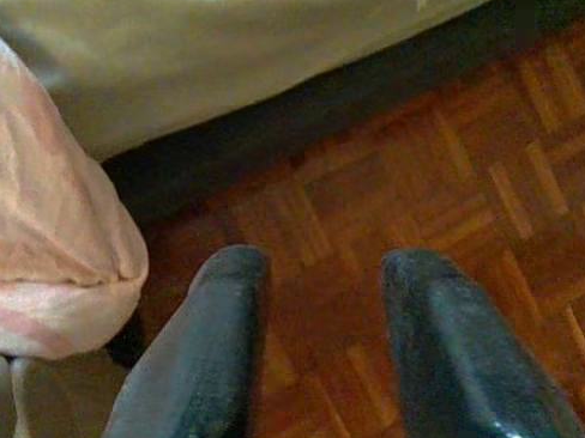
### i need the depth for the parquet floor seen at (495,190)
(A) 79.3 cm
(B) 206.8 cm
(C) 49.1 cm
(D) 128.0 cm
A

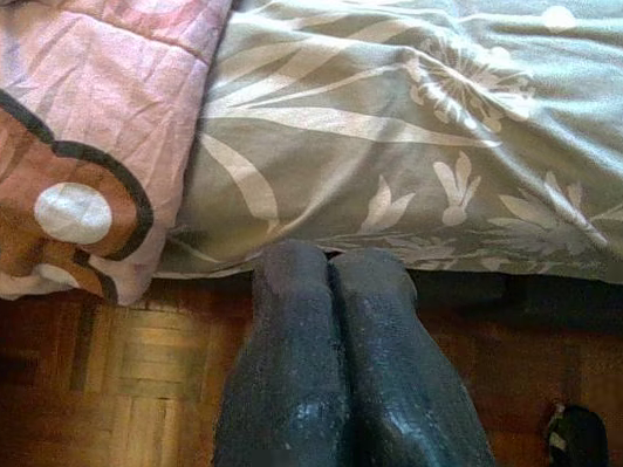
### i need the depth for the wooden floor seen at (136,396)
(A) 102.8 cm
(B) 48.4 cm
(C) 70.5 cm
C

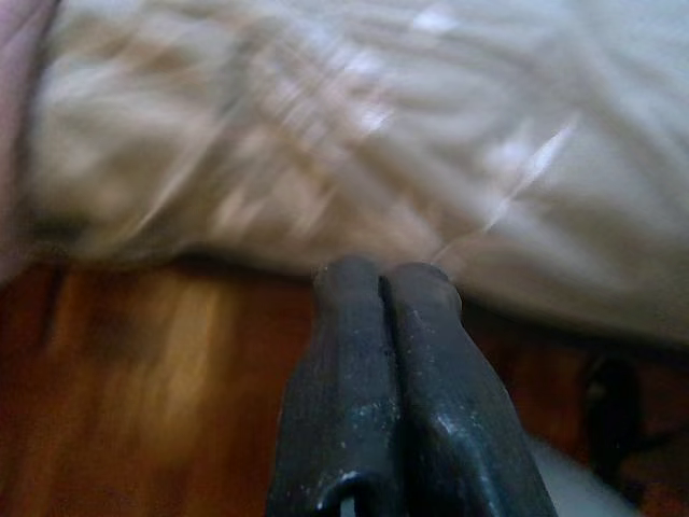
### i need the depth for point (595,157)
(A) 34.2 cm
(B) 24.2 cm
B

